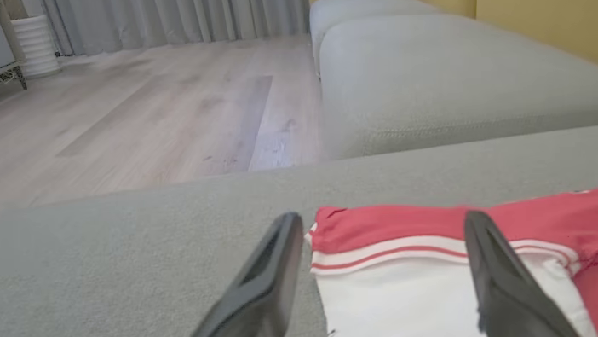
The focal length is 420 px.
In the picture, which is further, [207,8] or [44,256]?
[207,8]

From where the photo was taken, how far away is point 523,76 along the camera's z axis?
666 millimetres

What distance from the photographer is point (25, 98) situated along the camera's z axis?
2541 millimetres

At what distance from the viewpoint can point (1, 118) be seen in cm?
221.3

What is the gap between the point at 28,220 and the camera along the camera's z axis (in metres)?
0.43

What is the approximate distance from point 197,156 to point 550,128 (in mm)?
1143

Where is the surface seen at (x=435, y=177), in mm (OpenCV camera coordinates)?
(123, 7, 362)

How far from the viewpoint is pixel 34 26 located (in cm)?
290.3

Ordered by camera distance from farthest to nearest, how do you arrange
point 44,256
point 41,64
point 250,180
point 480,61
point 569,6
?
point 41,64
point 569,6
point 480,61
point 250,180
point 44,256

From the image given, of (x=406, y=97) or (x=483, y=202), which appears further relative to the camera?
(x=406, y=97)

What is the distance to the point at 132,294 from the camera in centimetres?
28.6

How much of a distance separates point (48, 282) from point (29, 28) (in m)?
3.08

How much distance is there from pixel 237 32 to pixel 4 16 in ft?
4.95

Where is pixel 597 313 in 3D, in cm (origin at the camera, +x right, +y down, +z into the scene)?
(15.3, 7.5, 18.5)

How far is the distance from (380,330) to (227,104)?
6.071 ft

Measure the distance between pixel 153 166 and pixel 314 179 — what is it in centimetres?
115.8

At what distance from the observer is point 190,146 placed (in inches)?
61.76

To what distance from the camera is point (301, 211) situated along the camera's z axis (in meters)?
0.34

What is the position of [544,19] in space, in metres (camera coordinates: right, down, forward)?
(0.646, -0.401, 1.014)

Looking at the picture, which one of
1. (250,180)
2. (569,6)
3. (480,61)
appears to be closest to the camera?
(250,180)

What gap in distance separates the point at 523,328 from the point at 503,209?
224mm

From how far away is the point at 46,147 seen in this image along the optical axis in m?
1.76

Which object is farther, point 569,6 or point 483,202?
point 569,6
